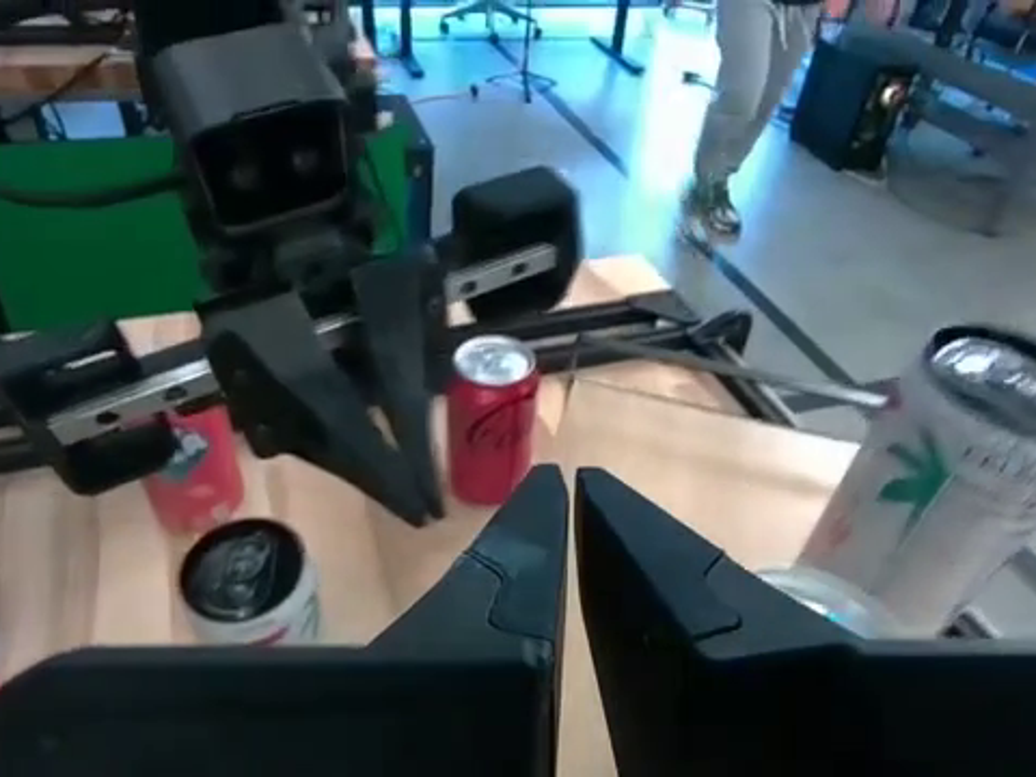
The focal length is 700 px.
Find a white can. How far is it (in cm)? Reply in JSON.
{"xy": [249, 575], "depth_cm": 30.3}
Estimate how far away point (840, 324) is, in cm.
221.7
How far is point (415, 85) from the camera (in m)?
3.506
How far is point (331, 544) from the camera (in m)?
0.502
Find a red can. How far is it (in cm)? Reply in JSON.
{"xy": [493, 387], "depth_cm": 46.5}
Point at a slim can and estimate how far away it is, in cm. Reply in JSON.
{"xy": [998, 421], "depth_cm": 19.2}
